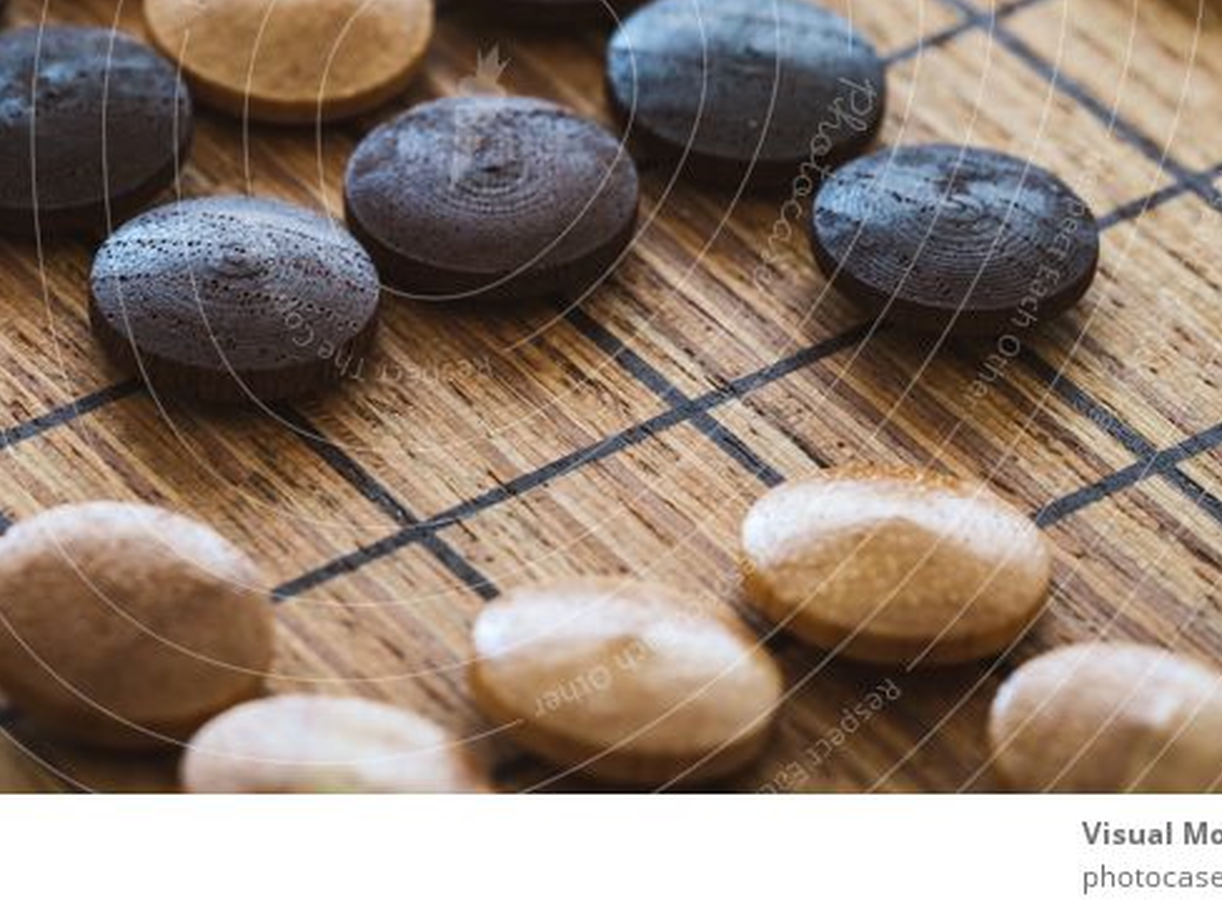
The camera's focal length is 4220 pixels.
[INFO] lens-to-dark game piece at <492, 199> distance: 12.1 inches.
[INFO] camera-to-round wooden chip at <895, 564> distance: 11.2 inches.
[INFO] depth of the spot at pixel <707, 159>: 12.5 inches.
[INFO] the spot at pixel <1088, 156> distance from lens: 12.8 inches.
